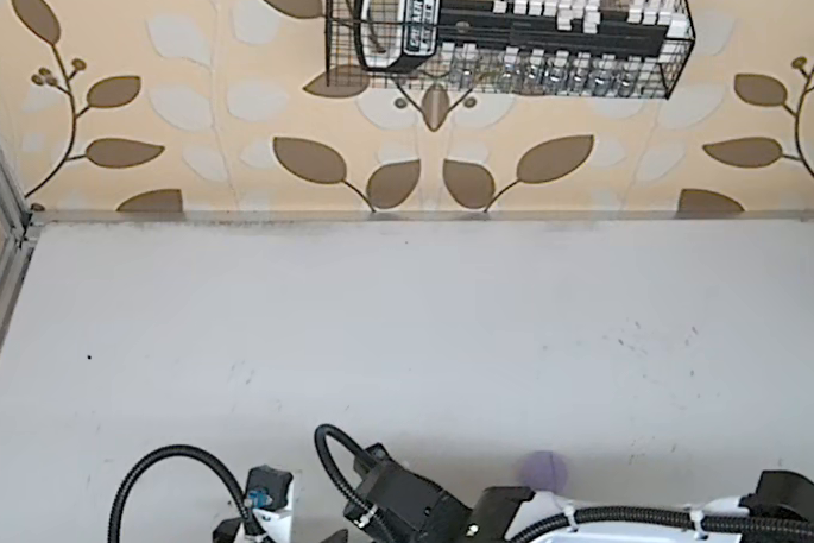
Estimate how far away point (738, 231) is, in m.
1.23
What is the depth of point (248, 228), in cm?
122.3
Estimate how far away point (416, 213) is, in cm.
125.8
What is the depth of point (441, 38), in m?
0.87
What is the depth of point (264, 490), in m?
0.71
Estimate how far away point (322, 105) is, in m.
1.11
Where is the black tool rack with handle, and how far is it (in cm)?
(404, 18), 84.7 cm
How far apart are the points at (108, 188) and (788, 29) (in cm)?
90.2
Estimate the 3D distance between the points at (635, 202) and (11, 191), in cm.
87.5
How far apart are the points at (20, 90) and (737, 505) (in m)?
0.97
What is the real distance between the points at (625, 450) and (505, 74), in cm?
44.0
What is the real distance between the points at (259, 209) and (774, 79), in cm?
69.9
